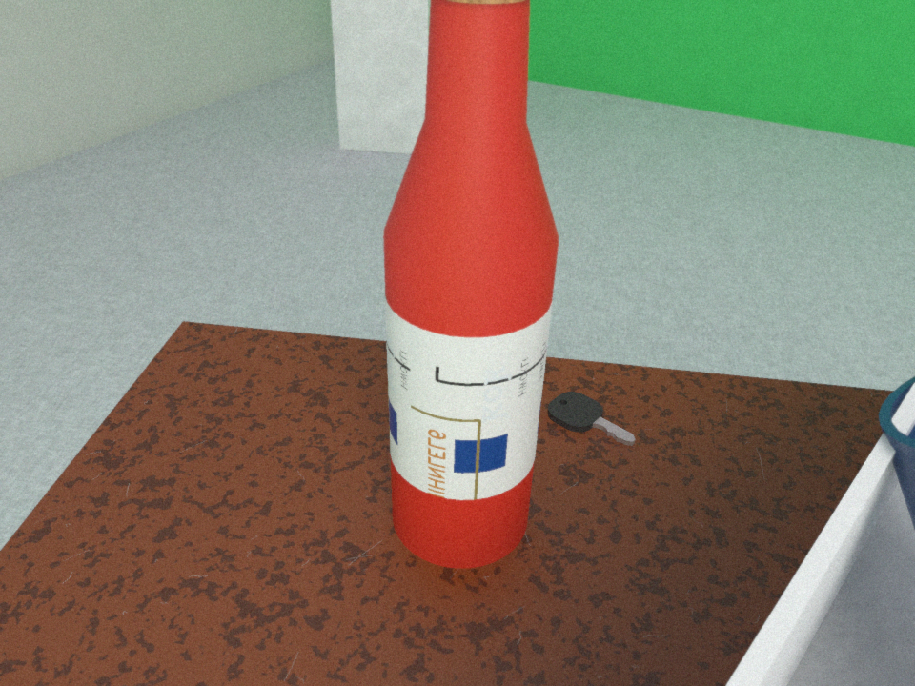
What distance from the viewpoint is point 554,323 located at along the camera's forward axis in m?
1.93

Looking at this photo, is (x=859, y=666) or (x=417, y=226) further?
(x=859, y=666)

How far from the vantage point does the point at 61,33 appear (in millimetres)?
2616

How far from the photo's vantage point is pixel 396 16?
2590mm

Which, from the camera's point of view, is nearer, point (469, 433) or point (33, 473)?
point (469, 433)

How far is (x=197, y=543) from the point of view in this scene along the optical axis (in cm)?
32.4

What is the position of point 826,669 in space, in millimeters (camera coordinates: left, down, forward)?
(-135, 119, 280)

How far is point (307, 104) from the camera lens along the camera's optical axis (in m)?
3.32

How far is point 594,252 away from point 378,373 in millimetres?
1901

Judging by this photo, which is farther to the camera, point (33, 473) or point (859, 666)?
point (33, 473)

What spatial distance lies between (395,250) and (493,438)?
3.09 inches

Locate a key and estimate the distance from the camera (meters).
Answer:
(584, 416), 0.393 meters

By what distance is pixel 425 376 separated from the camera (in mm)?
265

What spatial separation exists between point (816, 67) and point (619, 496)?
10.805 feet

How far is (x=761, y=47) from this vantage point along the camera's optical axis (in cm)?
315.9

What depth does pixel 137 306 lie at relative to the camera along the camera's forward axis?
1.95 metres

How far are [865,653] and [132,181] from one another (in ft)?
8.88

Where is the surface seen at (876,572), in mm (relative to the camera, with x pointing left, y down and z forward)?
(-173, 95, 317)
